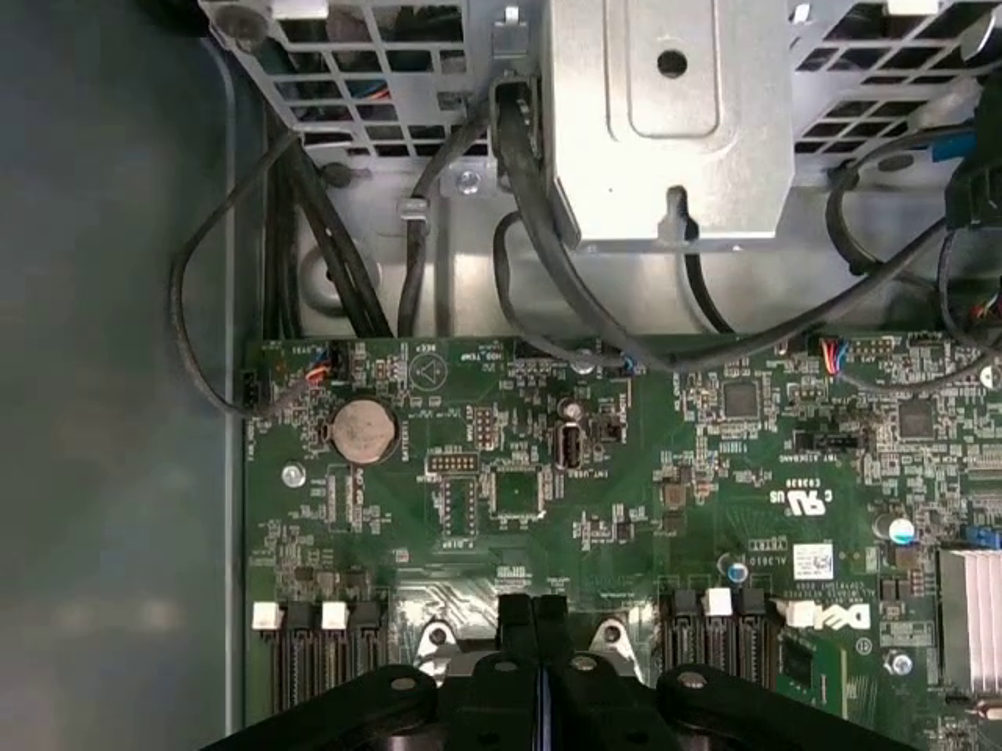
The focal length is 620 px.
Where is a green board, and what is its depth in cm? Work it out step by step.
Location: (760, 462)
Edge pixels: (246, 443), (935, 556)
Span in pixels = √((935 − 246)² + (556 − 443)²) = 698 px
Physical span ≈ 22.7 cm
Depth = focal length × physical span / span in pixels = 620 × 22.7 / 698 = 20.2 cm
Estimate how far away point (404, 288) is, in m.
0.216
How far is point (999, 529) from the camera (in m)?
0.201
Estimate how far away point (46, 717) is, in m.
0.114
